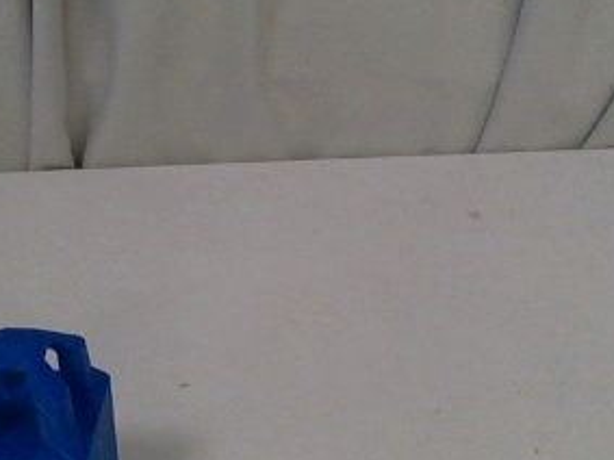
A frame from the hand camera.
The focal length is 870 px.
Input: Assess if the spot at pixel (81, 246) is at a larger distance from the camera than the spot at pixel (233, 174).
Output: no
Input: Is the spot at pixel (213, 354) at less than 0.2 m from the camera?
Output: no
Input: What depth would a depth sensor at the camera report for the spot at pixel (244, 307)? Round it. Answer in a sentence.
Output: The spot at pixel (244, 307) appears at a camera distance of 0.46 m.
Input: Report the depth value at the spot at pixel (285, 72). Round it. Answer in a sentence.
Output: From where the picture was taken, the spot at pixel (285, 72) is about 0.58 m away.
